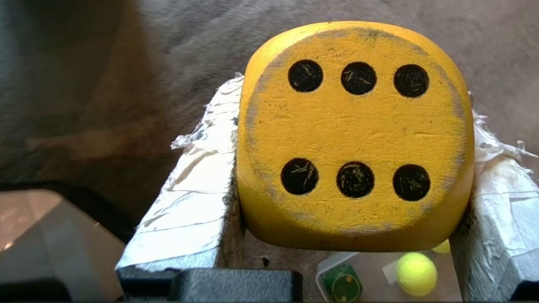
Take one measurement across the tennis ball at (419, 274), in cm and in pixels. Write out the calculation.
Physical span ≈ 6.5 cm
Edges: (397, 274), (437, 274)
Span in the image = 437 − 397 = 40 px
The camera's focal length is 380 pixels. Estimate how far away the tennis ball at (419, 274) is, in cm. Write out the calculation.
Distance from the camera = focal length × physical span ÷ span in the image = 380 × 6.5 ÷ 40 = 61.8 cm
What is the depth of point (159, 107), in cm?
66.1
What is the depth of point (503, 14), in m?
0.759
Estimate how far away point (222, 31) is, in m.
0.692
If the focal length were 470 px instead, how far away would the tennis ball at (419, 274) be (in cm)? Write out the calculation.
Distance from the camera = focal length × physical span ÷ span in the image = 470 × 6.5 ÷ 40 = 76.4 cm
